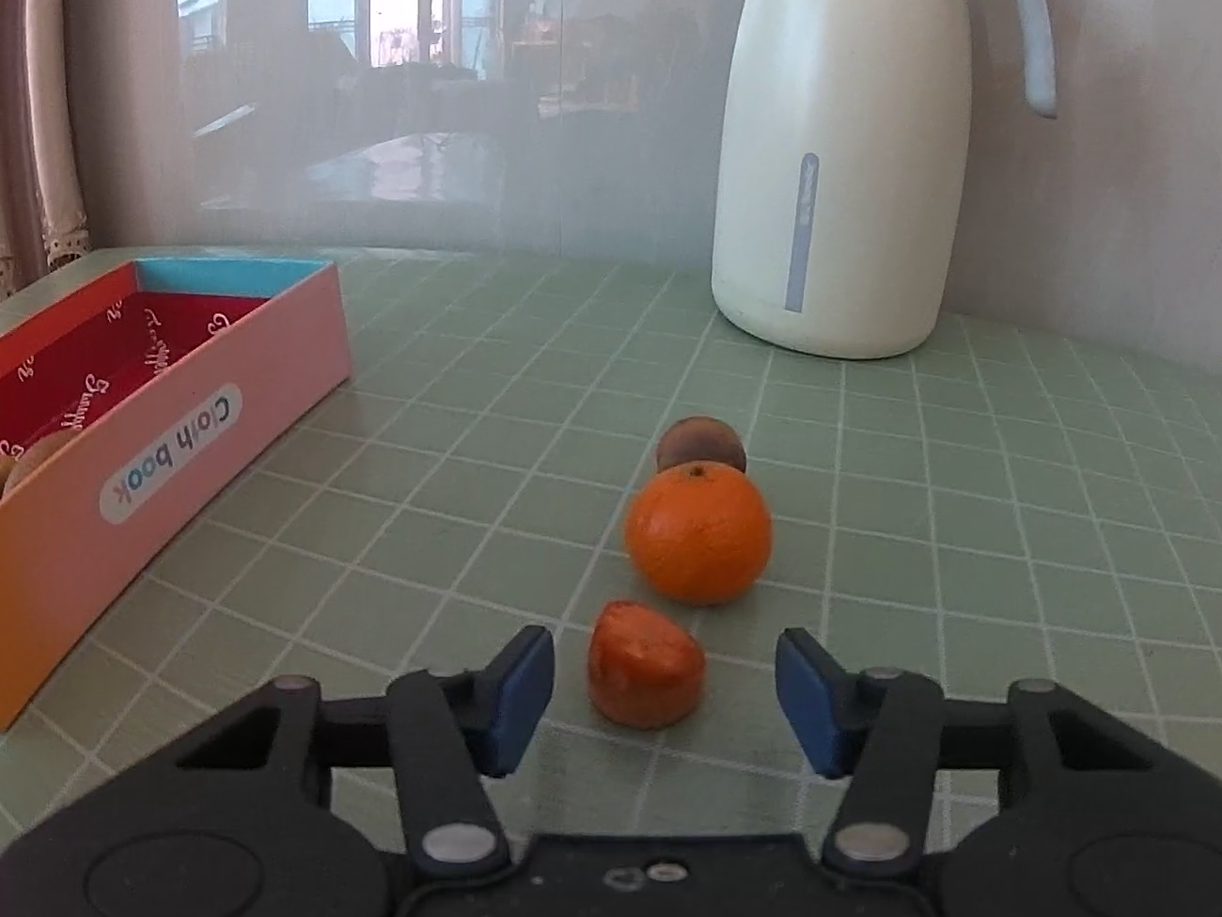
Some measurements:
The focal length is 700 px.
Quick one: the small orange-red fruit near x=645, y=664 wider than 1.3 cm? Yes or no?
yes
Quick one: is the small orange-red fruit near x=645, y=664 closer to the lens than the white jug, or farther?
closer
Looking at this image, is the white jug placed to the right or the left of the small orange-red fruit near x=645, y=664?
right
